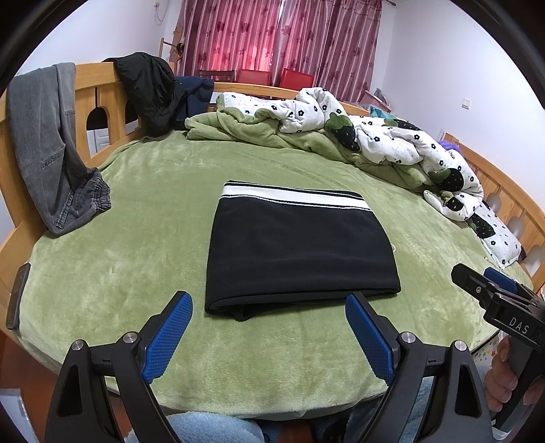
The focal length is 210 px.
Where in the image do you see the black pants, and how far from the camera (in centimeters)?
(300,252), 32.5 centimeters

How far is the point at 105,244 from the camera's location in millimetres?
308

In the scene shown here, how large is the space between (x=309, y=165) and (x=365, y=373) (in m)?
0.687

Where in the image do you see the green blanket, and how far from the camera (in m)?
[136,259], 0.302 m

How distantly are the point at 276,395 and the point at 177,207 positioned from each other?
1.320 ft

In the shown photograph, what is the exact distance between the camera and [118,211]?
38.8 cm

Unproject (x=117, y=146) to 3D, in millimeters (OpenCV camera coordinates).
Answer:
(-595, -353, 603)

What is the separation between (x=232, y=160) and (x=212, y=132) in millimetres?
255

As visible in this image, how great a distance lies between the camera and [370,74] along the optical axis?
181.4cm

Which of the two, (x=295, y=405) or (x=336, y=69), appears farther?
(x=336, y=69)

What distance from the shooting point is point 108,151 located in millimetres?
556

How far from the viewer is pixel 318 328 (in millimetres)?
269

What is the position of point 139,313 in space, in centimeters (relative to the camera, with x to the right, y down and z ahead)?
(-17.7, 10.5, 23.3)

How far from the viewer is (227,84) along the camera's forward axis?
891mm

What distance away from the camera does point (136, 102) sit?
0.576 metres

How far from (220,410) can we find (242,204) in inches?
13.48

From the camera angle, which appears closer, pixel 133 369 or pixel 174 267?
pixel 133 369

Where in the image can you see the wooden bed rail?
(102, 89)

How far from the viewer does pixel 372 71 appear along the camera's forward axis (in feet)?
5.845

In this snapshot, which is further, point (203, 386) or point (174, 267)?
point (174, 267)
